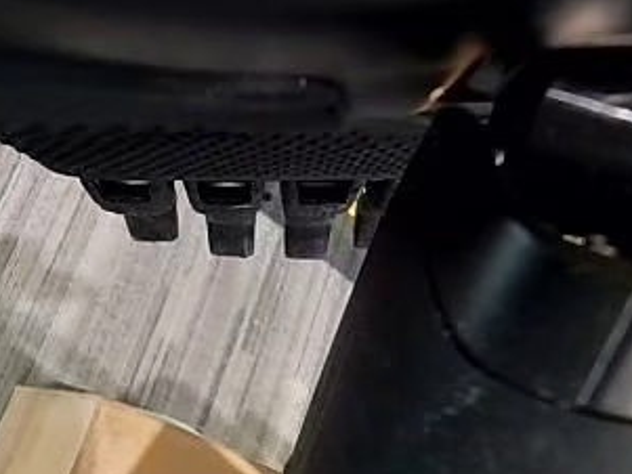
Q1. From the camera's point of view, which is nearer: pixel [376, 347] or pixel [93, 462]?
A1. pixel [376, 347]

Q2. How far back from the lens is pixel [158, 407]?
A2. 62.3 centimeters

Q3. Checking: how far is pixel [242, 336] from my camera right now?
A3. 70.6 centimeters

